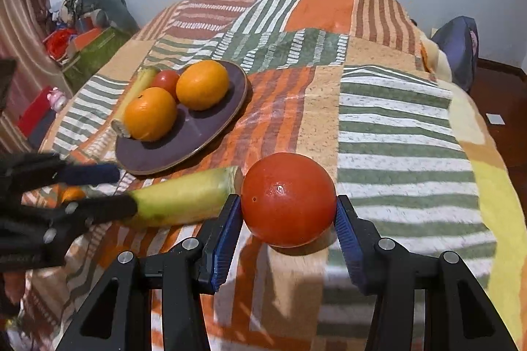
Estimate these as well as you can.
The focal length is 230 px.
[request] The round red tomato at 289,200: how wide?
A: 47 millimetres
B: 85 millimetres
[reply] A
[request] How far into the scene is the round red tomato at 289,200, counting from the camera?
A: 44 millimetres
B: 95 millimetres
[reply] B
